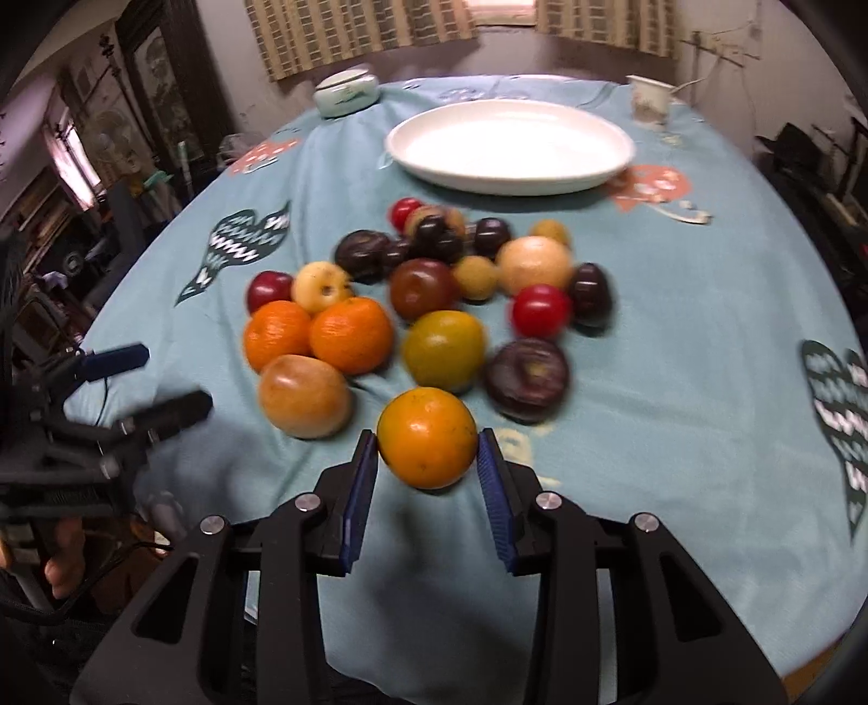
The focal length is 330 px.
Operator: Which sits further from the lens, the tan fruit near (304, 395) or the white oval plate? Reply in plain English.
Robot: The white oval plate.
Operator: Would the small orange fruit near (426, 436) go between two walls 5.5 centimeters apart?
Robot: yes
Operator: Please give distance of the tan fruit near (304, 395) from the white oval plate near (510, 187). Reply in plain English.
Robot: approx 20.4 centimeters
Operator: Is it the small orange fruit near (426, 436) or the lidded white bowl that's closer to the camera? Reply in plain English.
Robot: That's the small orange fruit.
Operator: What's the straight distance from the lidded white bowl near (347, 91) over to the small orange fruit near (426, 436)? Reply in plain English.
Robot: Straight line: 67.9 centimeters.
